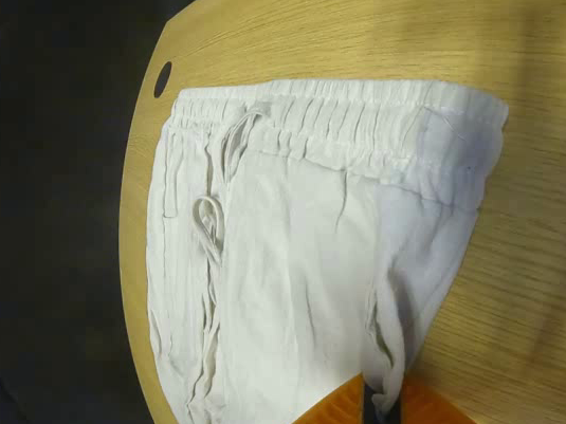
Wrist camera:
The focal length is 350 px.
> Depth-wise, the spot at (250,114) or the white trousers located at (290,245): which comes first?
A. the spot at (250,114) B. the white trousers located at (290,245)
B
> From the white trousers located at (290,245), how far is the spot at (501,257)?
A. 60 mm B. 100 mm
B
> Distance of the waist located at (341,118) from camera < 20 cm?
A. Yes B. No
A
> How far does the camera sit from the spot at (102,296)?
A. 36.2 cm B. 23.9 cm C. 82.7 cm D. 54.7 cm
D
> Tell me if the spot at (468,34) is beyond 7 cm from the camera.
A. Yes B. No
A
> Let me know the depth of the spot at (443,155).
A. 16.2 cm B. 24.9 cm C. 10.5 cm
C
